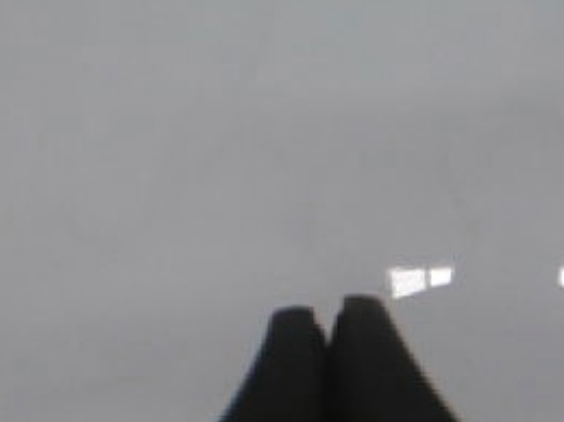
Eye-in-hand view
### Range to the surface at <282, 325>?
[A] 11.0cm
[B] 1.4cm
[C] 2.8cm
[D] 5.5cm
A

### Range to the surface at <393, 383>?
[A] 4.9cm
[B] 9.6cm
B

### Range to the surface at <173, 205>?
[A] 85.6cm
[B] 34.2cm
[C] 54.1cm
B

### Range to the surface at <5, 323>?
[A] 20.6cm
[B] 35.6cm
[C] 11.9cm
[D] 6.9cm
B

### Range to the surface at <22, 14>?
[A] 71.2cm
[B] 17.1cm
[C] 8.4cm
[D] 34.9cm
D

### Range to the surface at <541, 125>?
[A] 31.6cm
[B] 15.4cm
A

